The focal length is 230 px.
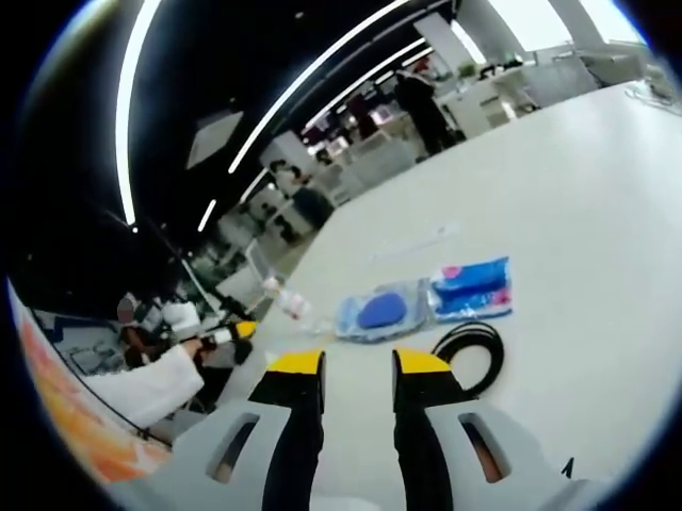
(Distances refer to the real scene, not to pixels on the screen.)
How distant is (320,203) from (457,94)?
2.811m

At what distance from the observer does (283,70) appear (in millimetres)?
2763

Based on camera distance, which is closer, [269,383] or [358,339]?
[269,383]

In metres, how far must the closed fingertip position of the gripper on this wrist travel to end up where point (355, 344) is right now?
0.317

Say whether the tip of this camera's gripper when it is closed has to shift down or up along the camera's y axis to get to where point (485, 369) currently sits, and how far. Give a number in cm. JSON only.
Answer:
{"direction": "down", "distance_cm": 9.7}

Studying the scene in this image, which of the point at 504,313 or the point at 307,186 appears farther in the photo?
the point at 307,186

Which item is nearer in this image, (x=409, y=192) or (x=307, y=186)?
(x=409, y=192)

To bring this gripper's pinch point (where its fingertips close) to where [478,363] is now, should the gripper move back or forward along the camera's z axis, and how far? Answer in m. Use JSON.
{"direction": "forward", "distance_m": 0.105}

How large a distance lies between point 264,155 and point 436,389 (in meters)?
5.243

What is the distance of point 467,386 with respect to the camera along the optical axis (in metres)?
0.219

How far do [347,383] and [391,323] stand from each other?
5.36 inches

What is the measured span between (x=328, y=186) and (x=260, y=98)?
2.220m

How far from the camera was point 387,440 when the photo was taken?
0.725 ft

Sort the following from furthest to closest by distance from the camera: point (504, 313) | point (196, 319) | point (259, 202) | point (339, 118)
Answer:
point (259, 202), point (339, 118), point (196, 319), point (504, 313)

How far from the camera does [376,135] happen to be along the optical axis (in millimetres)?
2284

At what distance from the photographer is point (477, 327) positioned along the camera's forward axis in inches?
10.82

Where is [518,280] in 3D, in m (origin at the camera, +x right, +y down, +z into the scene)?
(0.250, 0.047, 0.274)

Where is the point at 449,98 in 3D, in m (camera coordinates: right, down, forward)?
(1.233, -1.952, 2.253)

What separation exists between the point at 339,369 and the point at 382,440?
178 millimetres

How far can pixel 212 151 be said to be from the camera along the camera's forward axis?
9.642 feet

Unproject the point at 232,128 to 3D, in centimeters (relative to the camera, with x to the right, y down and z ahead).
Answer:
(-193.3, -193.8, 285.9)

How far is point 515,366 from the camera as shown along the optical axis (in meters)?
0.193

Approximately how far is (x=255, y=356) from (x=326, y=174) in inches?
102.60

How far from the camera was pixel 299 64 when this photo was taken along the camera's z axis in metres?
2.859

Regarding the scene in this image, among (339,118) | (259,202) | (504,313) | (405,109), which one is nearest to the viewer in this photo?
(504,313)

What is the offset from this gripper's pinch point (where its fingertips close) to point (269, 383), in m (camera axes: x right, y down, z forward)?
(-0.044, -0.003, -0.055)

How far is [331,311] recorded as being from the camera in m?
0.558
